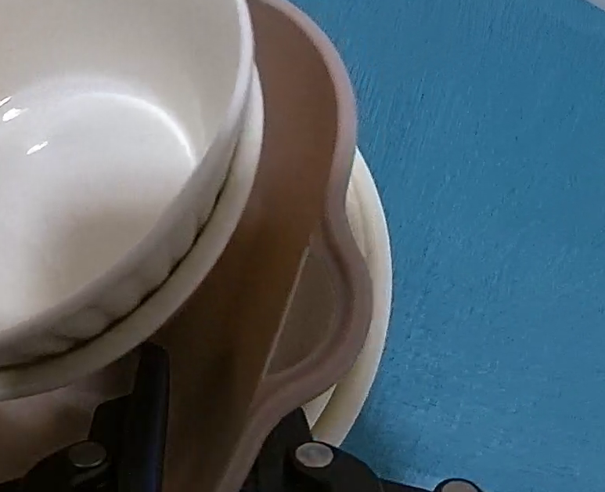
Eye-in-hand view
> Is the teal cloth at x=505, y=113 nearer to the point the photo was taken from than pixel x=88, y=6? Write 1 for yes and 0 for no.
0
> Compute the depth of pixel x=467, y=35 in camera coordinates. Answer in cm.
23.2
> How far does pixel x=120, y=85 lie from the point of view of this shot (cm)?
13.3
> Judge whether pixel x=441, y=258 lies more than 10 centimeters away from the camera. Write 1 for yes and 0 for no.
1
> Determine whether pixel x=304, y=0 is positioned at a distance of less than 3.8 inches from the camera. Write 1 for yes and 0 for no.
0
